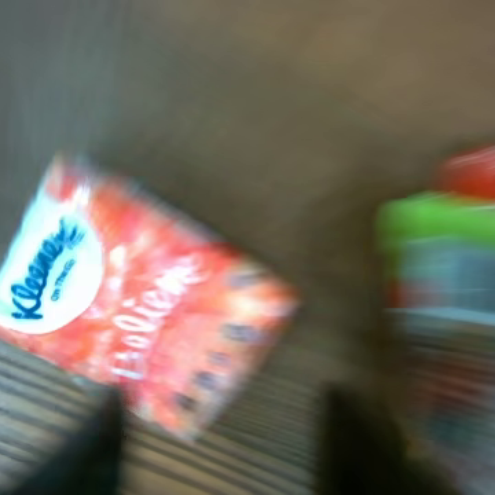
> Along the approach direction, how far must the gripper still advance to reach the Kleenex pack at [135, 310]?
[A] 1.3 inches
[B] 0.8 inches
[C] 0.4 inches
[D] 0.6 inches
A
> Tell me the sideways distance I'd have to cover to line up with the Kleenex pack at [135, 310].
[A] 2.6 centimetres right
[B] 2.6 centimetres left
B
